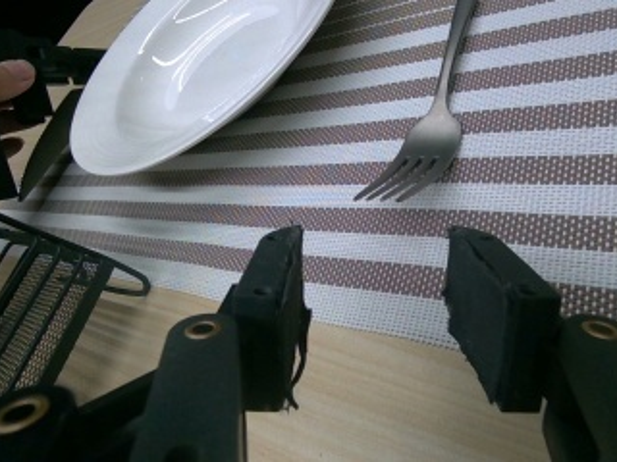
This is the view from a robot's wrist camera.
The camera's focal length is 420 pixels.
(1) Let me know whether the point at (463, 260) is farther from the camera than 3.7 cm.
Solution: yes
(2) Camera-to-point at (388, 77) range (centimetres)?
Solution: ~19.8 cm
(3) If I'm looking through this camera, how far away is the fork @ (432, 135) (centimetres)?
Solution: ~16.3 cm
(4) Who is nearer to the camera, the point at (162, 293) or the point at (488, 203)?
Solution: the point at (488, 203)
